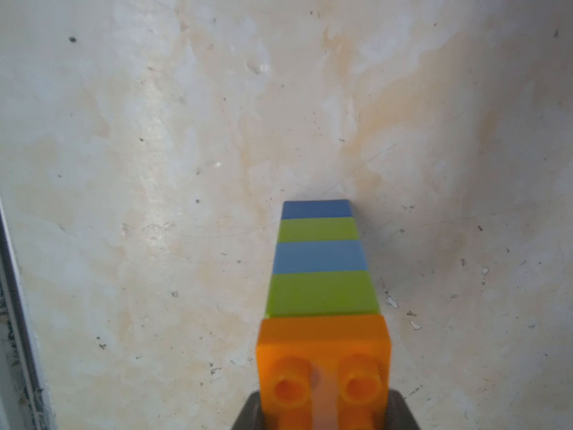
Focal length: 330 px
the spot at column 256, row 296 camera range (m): 0.180
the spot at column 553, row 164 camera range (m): 0.140
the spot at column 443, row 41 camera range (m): 0.125
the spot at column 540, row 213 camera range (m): 0.150
